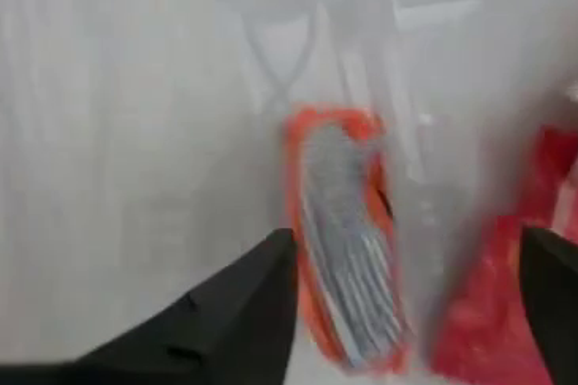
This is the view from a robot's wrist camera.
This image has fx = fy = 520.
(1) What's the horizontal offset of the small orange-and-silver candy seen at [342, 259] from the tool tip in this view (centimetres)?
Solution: 1.7 left
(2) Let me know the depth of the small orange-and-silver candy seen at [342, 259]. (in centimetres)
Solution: 13.7
